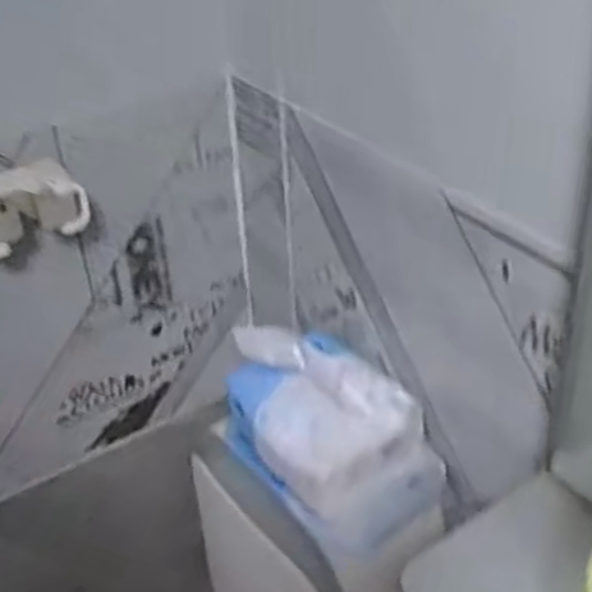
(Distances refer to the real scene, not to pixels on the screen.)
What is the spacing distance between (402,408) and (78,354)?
27.9 centimetres

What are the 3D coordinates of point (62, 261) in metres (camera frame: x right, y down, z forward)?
(-0.173, -0.025, 0.659)

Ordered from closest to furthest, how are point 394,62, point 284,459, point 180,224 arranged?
point 394,62 → point 284,459 → point 180,224

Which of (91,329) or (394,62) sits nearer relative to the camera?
(394,62)

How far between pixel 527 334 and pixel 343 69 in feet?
0.668

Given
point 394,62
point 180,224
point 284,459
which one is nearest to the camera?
point 394,62

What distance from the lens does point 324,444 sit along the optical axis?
1.923ft

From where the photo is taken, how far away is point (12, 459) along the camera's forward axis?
72.9cm

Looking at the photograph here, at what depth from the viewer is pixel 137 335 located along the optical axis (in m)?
0.745

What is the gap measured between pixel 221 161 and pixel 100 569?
0.429 meters

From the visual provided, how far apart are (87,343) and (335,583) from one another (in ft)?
0.921

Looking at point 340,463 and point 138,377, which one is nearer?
point 340,463

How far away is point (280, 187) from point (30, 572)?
42.8 cm

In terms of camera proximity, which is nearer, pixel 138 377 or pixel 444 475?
pixel 444 475

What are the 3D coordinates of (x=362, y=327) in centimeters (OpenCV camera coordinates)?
(4.8, 2.3, 65.1)

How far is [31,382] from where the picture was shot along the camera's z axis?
0.712 m

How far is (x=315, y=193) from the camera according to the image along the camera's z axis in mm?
639

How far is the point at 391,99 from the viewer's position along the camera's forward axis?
557 mm

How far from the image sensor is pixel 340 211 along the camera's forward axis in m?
0.623

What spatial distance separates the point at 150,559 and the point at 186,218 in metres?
0.398

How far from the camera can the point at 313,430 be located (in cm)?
59.6

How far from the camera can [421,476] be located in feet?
1.975

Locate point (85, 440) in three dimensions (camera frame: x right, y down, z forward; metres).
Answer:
(-0.182, 0.125, 0.767)
